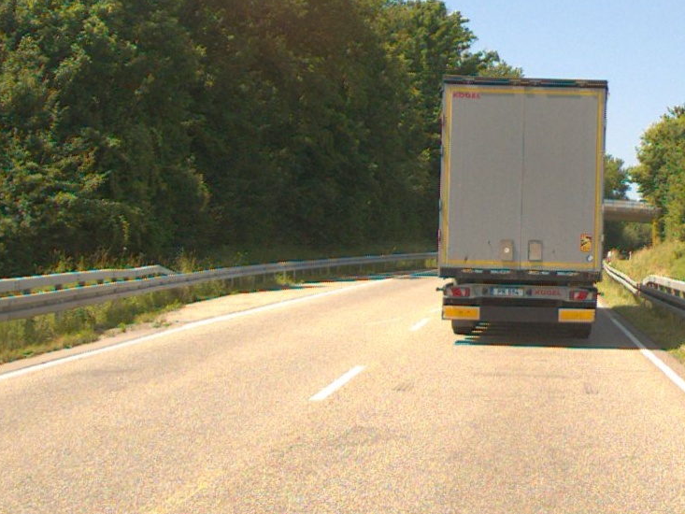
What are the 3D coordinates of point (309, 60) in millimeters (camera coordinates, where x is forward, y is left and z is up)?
(66348, 1377, 8144)

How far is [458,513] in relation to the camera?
9095 mm

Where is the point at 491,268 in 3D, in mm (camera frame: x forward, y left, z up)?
(22677, -2230, -167)

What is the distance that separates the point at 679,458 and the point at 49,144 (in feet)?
112

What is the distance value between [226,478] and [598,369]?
1046cm

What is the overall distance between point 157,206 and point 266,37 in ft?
58.5

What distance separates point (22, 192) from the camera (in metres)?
43.1

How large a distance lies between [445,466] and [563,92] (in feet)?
41.1

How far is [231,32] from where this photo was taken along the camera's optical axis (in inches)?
2518

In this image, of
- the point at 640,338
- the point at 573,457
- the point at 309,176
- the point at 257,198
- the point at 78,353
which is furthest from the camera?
the point at 309,176

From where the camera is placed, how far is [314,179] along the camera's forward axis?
78.8 m

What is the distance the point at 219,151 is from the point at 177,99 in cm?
600

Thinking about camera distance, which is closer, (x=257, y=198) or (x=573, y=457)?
(x=573, y=457)

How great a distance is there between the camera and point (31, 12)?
46391mm

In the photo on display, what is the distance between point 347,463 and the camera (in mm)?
11162

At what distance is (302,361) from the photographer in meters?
21.0

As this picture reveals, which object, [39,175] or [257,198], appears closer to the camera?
[39,175]

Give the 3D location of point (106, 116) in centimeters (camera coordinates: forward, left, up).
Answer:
(4962, 747, 428)

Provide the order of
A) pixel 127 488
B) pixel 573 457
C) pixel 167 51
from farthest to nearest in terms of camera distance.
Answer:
pixel 167 51 > pixel 573 457 > pixel 127 488

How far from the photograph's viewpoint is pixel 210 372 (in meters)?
19.1

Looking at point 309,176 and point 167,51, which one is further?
point 309,176

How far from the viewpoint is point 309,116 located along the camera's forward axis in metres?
77.6

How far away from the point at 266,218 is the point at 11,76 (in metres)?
19.4
